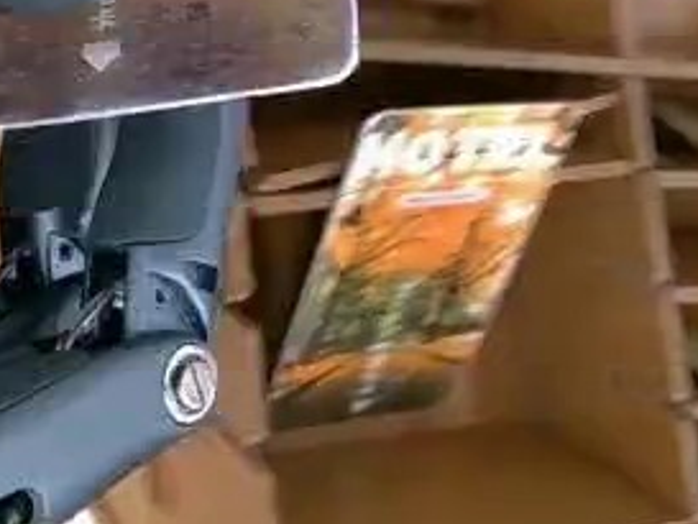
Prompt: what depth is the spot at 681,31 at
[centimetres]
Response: The spot at 681,31 appears at a camera distance of 40.0 centimetres.

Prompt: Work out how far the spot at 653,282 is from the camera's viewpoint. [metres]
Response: The depth of the spot at 653,282 is 0.274 metres.

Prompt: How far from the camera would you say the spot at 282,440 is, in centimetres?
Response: The spot at 282,440 lies at roughly 27.0 centimetres from the camera.

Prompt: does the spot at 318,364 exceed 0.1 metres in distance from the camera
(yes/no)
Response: yes

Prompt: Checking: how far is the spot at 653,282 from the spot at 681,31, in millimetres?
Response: Measured in 3D, the distance from the spot at 653,282 to the spot at 681,31 is 158 millimetres.

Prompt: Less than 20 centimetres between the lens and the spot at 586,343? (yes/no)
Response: no

